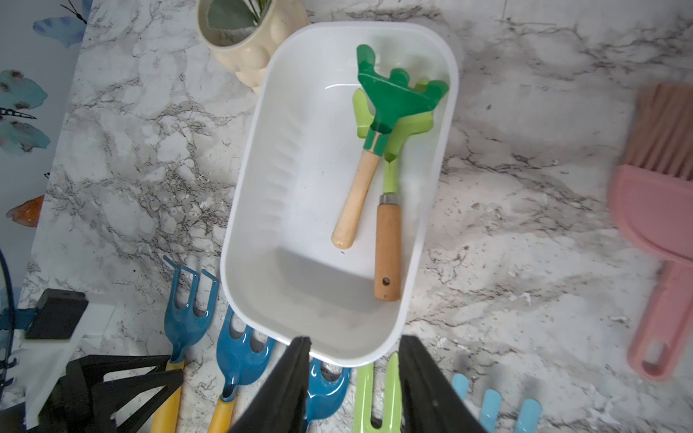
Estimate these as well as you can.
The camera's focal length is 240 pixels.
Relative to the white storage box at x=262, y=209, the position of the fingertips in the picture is lower.
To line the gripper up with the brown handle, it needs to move 1.3 inches to the right.
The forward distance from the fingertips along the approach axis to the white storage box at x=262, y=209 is 6.2 inches.
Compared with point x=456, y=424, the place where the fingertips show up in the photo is higher.
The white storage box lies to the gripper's left.
